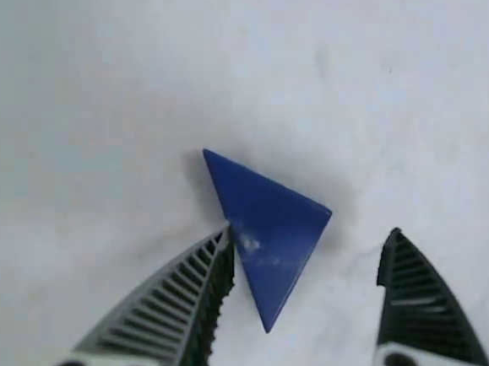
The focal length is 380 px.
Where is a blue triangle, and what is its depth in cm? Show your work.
Position in the image: (269, 226)
Edges: (235, 241), (328, 208)
Apparent span = √((328 - 235)² + (241 - 208)²) = 99 px
True span ≈ 3.1 cm
Depth = focal length · true span / apparent span = 380 · 3.1 / 99 = 11.9 cm
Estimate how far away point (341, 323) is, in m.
0.134
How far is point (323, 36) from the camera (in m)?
0.121
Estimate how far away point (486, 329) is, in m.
0.138
